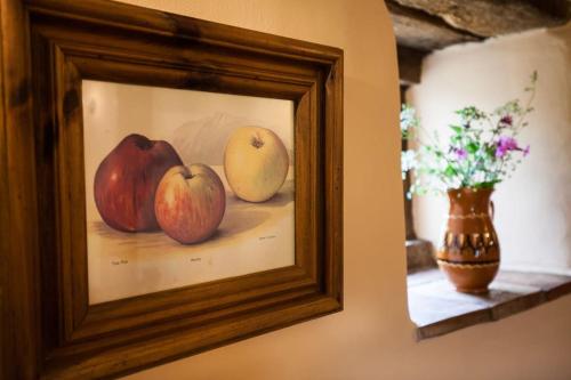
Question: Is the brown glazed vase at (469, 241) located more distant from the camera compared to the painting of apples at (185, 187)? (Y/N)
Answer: Y

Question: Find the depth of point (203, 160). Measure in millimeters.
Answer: ~892 mm

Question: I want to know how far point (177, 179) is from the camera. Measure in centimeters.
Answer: ~87.1 cm

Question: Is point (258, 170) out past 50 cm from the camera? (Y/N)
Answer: Y

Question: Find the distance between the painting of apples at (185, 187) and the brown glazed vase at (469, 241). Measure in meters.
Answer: ~0.683 m

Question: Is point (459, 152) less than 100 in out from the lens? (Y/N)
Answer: Y

